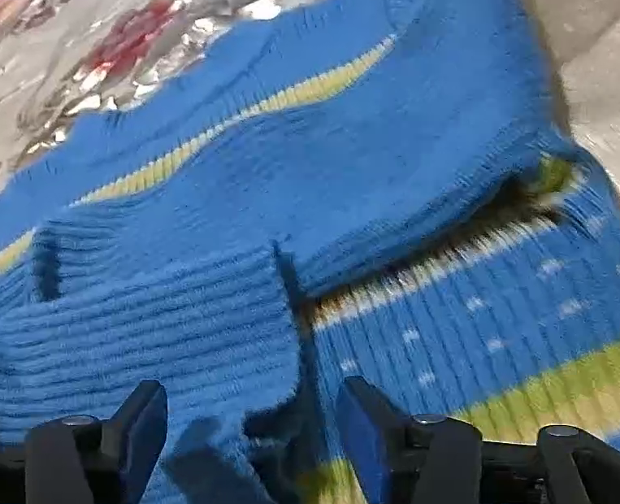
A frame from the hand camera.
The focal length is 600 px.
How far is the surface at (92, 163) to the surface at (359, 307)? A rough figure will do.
The segment joining the surface at (92, 163) and the surface at (359, 307) has a length of 19 centimeters.
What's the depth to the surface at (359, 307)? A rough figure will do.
From where the picture was taken, the surface at (359, 307) is about 18 centimeters away.
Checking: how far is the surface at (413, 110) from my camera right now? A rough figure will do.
The distance between the lens and the surface at (413, 110) is 21 centimeters.
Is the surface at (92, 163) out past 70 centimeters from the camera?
No.
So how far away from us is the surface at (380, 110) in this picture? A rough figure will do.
The surface at (380, 110) is at a depth of 22 centimeters.
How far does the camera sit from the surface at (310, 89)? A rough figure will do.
The depth of the surface at (310, 89) is 26 centimeters.
